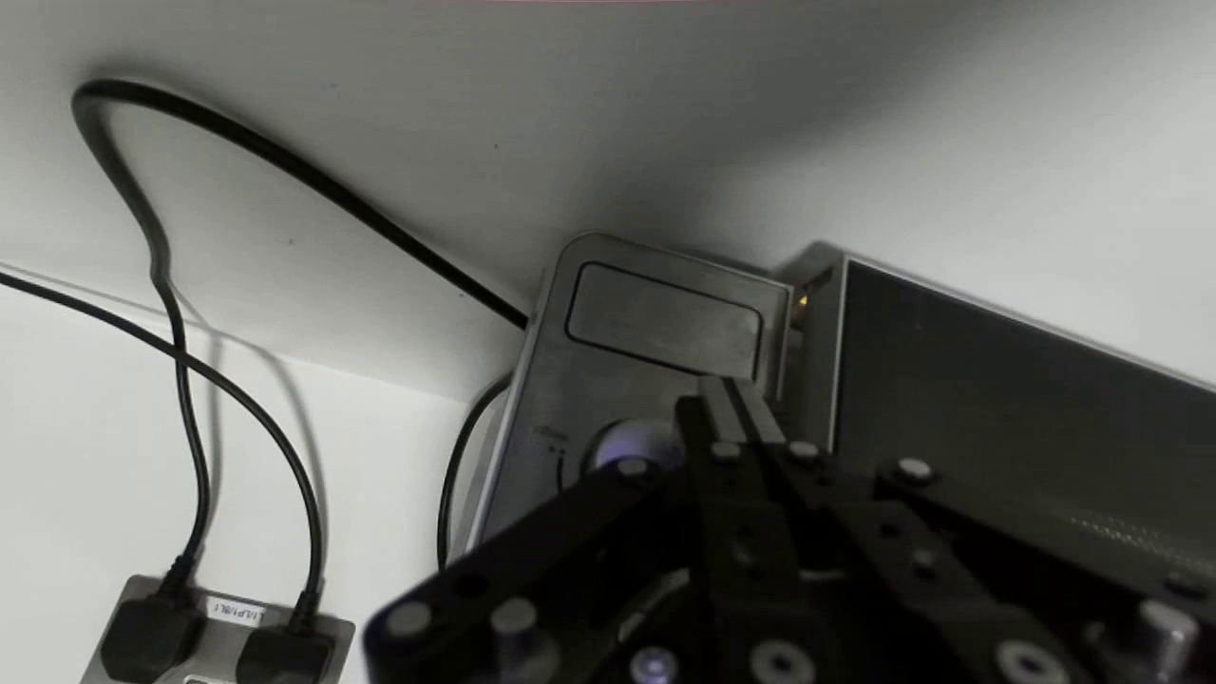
Question: From the camera, how far is the wide flat button located at (665, 318)? Round it. Write numbers in words.
Answer: Twenty centimetres

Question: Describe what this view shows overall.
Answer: A black mechanical gripper reaches in from the bottom, in front of a grey appliance that looks like a microwave with its door open. The appliance stands near pale walls. At the lower left, two black plugs with cables sit in a metal-faced wall outlet.

Question: Could you tell me how long the wide flat button located at (665, 318) is in the real world? Round it. Write numbers in words.
Answer: Six centimetres

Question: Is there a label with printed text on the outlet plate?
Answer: Yes, there is a small white label with printed text on it.

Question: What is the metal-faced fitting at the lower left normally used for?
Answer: It is used to supply electrical power to devices that are plugged into it.

